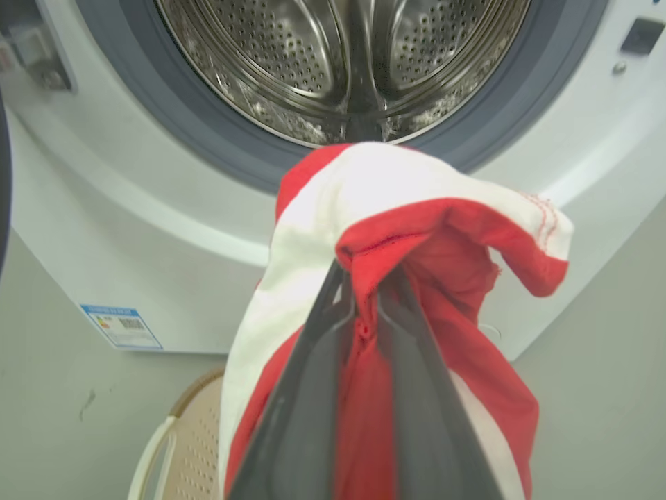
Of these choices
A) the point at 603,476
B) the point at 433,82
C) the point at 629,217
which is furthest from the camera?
the point at 433,82

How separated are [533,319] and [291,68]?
0.559 meters

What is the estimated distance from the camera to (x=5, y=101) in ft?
0.830

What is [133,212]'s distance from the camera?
324mm

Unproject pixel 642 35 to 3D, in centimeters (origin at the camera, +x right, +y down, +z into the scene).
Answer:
(21.0, -14.7, 20.1)

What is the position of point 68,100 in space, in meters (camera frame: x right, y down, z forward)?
(-0.200, -0.113, 0.272)

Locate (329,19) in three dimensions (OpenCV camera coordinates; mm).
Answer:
(-6, -367, 535)

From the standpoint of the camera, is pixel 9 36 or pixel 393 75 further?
pixel 393 75

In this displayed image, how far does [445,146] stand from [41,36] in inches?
11.96

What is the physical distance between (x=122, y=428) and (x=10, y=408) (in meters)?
0.168

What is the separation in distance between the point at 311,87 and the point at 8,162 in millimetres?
487

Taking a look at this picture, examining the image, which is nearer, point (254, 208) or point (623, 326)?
point (254, 208)

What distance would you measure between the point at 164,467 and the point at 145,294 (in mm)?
181

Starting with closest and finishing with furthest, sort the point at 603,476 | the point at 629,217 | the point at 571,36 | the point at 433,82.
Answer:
the point at 571,36
the point at 629,217
the point at 603,476
the point at 433,82

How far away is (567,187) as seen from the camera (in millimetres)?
280

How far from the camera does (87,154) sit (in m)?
0.300

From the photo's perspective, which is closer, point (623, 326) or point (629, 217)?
point (629, 217)

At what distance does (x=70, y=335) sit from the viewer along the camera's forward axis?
1.864 feet

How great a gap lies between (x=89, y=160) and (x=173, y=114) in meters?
0.090

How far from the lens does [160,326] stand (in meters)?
0.469

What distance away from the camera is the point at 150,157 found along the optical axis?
0.305 metres

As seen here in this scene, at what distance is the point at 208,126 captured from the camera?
28.2 centimetres

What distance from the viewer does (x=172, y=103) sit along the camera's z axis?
0.269 meters
